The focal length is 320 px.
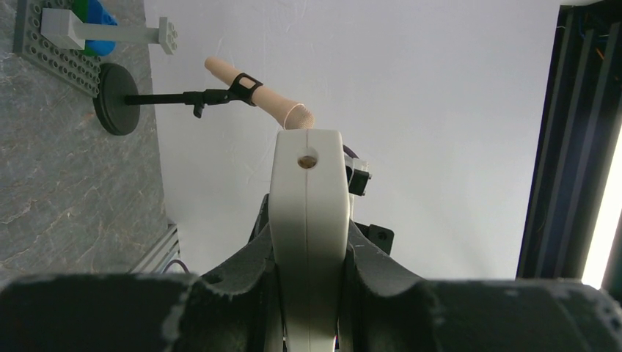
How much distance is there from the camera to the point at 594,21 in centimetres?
182.6

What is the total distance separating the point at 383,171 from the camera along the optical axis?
79.4 cm

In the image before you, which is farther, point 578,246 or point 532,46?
point 578,246

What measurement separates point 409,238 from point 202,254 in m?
0.542

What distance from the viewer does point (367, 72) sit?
735mm

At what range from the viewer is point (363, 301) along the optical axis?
6.4cm

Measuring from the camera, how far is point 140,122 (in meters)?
0.611

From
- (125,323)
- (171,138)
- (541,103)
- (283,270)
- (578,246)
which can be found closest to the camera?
(125,323)

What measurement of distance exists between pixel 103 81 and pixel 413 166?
66.3 cm

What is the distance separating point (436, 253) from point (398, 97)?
43.4 cm

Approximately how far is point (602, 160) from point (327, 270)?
7.969 feet

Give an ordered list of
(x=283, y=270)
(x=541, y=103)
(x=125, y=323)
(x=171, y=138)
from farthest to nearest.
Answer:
(x=541, y=103), (x=171, y=138), (x=283, y=270), (x=125, y=323)

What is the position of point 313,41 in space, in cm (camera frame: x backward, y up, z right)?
(-71.1, 30.4, -0.5)

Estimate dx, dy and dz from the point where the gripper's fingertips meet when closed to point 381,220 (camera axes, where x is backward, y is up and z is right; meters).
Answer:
(-0.673, -0.096, 0.172)

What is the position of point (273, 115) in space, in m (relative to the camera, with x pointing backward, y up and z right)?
(-0.505, 0.097, -0.067)

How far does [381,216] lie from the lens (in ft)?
2.695

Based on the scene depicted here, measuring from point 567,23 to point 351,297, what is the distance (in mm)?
2638

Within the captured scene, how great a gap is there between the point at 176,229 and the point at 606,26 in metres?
2.413

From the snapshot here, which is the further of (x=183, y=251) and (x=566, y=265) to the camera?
(x=566, y=265)

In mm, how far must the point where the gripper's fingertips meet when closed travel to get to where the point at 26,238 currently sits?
377

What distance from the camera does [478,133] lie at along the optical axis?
2.594ft

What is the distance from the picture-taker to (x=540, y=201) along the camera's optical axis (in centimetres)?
221.0

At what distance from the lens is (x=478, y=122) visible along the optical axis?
78.4 centimetres

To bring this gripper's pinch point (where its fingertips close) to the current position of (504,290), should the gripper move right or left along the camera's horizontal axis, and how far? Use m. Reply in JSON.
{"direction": "right", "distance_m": 0.023}

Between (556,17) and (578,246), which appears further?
(578,246)

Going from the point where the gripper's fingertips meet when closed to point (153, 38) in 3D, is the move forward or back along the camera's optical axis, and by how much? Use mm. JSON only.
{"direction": "forward", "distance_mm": 232}

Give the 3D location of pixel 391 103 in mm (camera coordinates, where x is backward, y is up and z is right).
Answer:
(-756, 173, 180)
